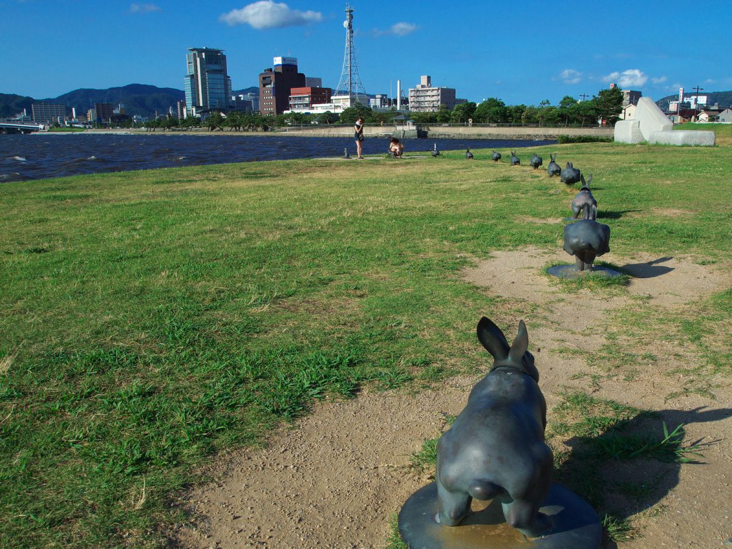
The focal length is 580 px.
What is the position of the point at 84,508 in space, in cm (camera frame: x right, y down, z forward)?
(-133, 110, 273)

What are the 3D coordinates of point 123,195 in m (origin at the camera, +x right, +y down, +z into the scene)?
(-5.99, -1.95, 14.31)

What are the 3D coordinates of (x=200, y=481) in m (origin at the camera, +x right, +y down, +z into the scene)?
(-0.84, 1.06, 2.96)

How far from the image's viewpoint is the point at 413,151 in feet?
111

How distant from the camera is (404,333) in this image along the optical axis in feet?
15.8

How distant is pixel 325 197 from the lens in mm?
12906

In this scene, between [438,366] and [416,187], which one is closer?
[438,366]

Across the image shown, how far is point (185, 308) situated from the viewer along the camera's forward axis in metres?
5.41

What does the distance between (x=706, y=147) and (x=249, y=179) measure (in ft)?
62.1

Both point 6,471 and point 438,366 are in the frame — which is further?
point 438,366

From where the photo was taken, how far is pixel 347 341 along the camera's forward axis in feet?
15.3

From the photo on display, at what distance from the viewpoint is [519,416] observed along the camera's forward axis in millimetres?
2385

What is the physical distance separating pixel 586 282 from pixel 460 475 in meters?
4.33

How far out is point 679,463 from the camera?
10.1 feet

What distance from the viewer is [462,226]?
933 centimetres

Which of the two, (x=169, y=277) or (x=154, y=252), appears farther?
(x=154, y=252)

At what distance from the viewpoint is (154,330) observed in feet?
15.9

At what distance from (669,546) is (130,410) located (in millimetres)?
2982

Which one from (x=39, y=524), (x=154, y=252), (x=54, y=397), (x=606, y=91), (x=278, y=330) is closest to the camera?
(x=39, y=524)

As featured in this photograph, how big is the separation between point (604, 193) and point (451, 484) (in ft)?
37.6

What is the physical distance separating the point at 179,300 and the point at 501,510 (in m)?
3.97

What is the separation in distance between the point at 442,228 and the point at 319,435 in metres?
6.25

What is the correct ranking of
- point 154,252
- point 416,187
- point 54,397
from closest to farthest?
point 54,397
point 154,252
point 416,187
